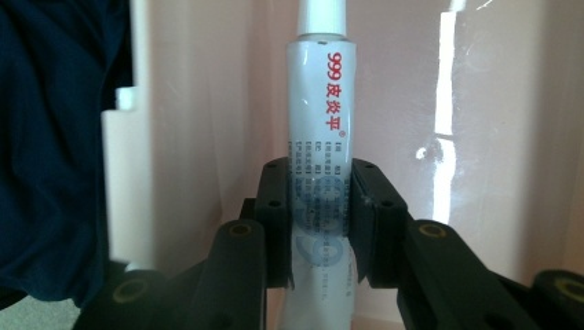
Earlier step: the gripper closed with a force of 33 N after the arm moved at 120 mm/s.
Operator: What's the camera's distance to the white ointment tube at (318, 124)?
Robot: 90 mm
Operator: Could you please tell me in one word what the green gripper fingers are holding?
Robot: Tube (the fingers are black, not green)
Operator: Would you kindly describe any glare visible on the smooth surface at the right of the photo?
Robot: Bright white streaks of reflected light
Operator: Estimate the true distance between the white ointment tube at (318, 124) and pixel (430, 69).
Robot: 103 mm
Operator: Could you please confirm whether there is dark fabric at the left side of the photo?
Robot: Yes, dark navy fabric
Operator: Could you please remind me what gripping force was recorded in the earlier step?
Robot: 33 N
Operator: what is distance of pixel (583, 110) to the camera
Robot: 144 mm
